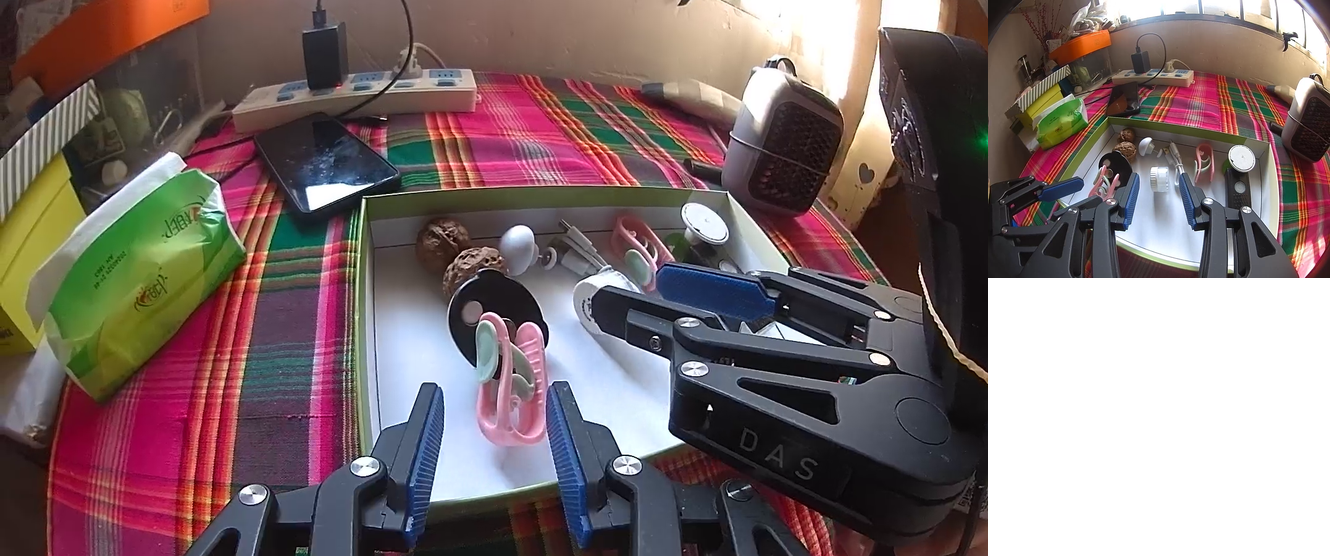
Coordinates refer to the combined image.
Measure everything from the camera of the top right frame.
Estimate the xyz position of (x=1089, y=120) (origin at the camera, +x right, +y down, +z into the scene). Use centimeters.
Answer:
(-15.4, -5.2, 26.1)

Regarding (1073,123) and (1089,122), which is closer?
(1073,123)

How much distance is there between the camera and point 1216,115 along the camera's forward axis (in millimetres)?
217

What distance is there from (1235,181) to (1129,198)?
103 millimetres

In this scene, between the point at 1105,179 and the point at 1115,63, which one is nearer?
the point at 1105,179

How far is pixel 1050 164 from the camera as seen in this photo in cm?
19.0

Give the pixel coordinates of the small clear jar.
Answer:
(1160, 179)

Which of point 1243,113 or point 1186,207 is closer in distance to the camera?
point 1186,207

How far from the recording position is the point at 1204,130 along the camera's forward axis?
15.0 cm

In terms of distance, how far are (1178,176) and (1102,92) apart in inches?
13.72

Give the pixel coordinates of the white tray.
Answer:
[1272, 171]

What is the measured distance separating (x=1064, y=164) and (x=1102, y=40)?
451 mm

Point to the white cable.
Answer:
(1176, 163)

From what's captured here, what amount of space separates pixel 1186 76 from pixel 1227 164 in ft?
0.82

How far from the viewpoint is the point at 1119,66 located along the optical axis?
48.6 cm

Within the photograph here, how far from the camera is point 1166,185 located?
0.414 ft

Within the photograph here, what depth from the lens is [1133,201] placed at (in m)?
0.09

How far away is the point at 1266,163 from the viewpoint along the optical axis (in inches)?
4.82

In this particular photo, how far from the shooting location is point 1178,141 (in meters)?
0.18

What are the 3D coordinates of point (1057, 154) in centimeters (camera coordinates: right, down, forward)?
(-20.1, 2.1, 20.6)
